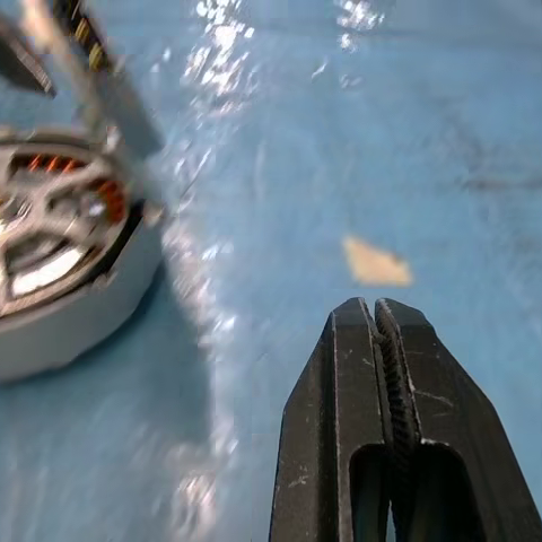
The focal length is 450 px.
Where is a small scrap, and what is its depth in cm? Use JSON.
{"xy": [376, 263], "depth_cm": 18.4}
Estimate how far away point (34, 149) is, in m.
0.157
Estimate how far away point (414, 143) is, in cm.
23.7
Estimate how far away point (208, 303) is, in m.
0.162
